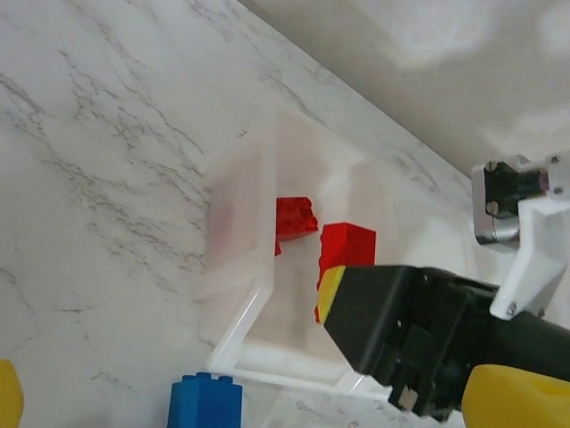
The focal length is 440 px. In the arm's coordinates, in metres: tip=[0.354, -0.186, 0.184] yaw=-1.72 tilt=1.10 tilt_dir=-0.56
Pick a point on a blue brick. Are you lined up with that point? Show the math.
Blue brick: pixel (205, 410)
Where the gripper would land, going straight down: (28, 421)
Error right in the image ~ 0.085 m
Error up in the image ~ 0.009 m
Image right, in the arm's axes = (cos(yaw), sin(yaw)) = (cos(-1.72), sin(-1.72)) = (-0.149, -0.989)
Image up, in the arm's axes = (-sin(yaw), cos(yaw)) = (0.989, -0.149)
Move = error right * image right + error up * image up = 0.085 * (-0.149, -0.989) + 0.009 * (0.989, -0.149) = (-0.004, -0.085) m
Target = tip + move = (0.354, -0.186) + (-0.004, -0.085) = (0.350, -0.271) m
Length of the move = sqrt((-0.004)**2 + (-0.085)**2) = 0.085 m
Lined up (within 0.02 m)? 0.085 >= 0.02, so no
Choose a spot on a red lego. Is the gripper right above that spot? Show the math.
Red lego: pixel (297, 222)
Where the gripper would land, going straight down: (28, 421)
Error right in the image ~ 0.170 m
Error up in the image ~ 0.160 m
Image right, in the arm's axes = (cos(yaw), sin(yaw)) = (cos(-1.72), sin(-1.72)) = (-0.149, -0.989)
Image up, in the arm's axes = (-sin(yaw), cos(yaw)) = (0.989, -0.149)
Move = error right * image right + error up * image up = 0.170 * (-0.149, -0.989) + 0.160 * (0.989, -0.149) = (0.133, -0.192) m
Target = tip + move = (0.354, -0.186) + (0.133, -0.192) = (0.487, -0.378) m
Length of the move = sqrt(0.133**2 + (-0.192)**2) = 0.234 m
Lined up (within 0.02 m)? 0.234 >= 0.02, so no
